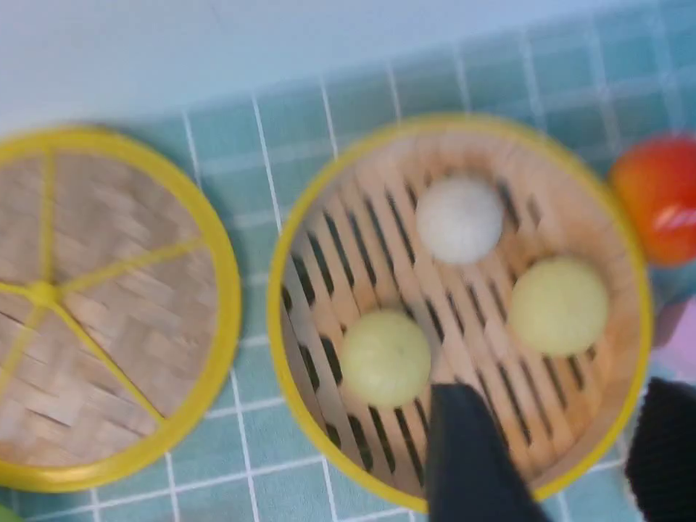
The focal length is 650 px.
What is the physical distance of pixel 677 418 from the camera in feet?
0.35

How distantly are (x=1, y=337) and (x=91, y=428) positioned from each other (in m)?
0.07

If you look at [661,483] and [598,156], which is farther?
[598,156]

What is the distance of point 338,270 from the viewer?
15.42 inches

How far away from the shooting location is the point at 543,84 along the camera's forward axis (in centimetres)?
45.1

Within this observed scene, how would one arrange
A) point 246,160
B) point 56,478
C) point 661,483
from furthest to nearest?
1. point 246,160
2. point 56,478
3. point 661,483

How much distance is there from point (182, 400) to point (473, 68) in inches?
11.29

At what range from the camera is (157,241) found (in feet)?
1.26

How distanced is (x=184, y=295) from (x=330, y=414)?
111mm

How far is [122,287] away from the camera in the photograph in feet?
1.22

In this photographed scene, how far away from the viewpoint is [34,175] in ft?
1.25

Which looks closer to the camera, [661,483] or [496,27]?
[661,483]

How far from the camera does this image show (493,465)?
91mm

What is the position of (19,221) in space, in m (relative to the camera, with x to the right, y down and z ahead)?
(-0.191, -0.023, 0.371)

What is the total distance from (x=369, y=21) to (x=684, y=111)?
22.9cm

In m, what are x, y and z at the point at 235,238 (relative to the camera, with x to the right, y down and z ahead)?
(-0.072, -0.015, 0.414)

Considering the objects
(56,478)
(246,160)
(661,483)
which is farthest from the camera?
(246,160)

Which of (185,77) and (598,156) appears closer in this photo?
(185,77)

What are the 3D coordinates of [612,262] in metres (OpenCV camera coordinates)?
(0.150, 0.001, 0.385)

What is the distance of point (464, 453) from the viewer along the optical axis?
0.305 ft

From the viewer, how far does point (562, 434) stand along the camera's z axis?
383 mm

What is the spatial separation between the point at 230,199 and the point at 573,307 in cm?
21.5

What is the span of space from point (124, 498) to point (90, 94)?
0.24m
